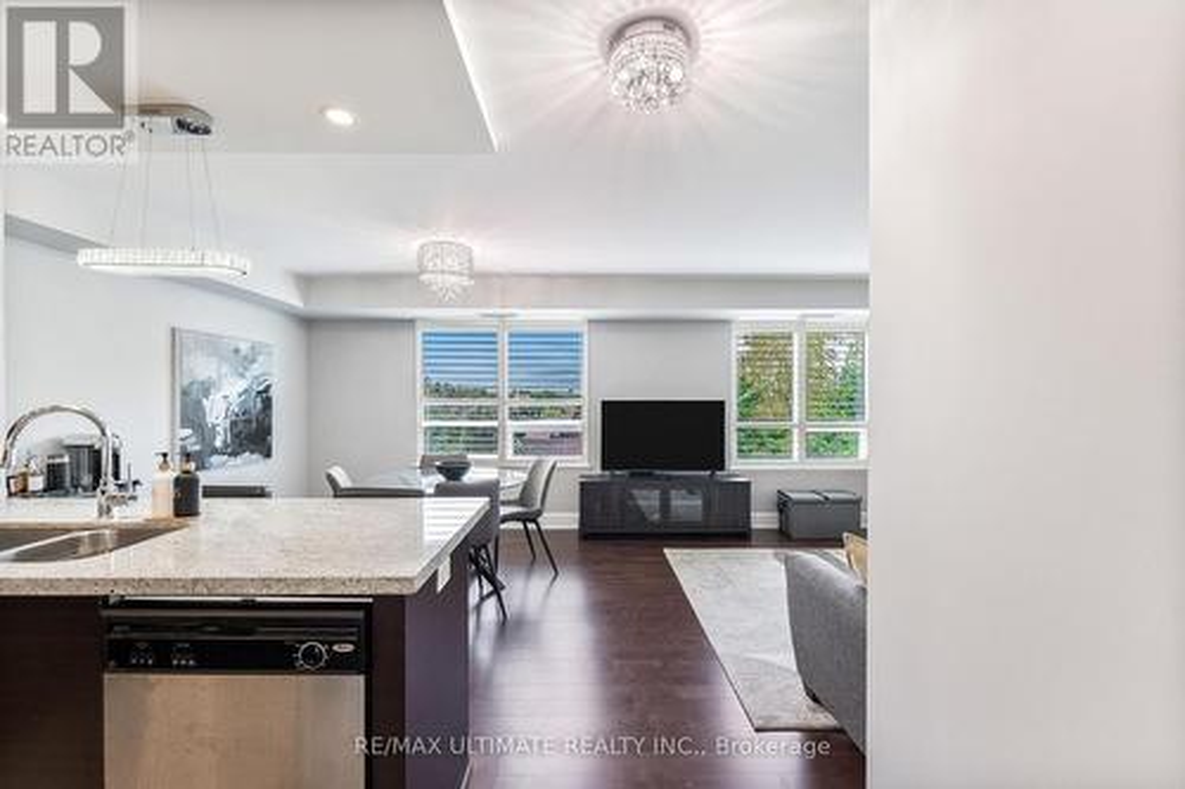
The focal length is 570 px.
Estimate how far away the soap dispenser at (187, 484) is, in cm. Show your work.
Edges: (187, 452), (187, 517)
True span ≈ 21.9 cm
Apparent span = 517 − 452 = 65 px
Distance from the camera = focal length × true span / apparent span = 570 × 21.9 / 65 = 192.0 cm
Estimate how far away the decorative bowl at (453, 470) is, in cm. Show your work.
Edges: (435, 467), (471, 466)
True span ≈ 24.4 cm
Apparent span = √((471 − 435)² + (467 − 466)²) = 36 px
Distance from the camera = focal length × true span / apparent span = 570 × 24.4 / 36 = 386.3 cm
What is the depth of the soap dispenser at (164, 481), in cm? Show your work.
Edges: (163, 452), (162, 518)
True span ≈ 22.1 cm
Apparent span = √((163 − 162)² + (518 − 452)²) = 66 px
Distance from the camera = focal length × true span / apparent span = 570 × 22.1 / 66 = 190.9 cm
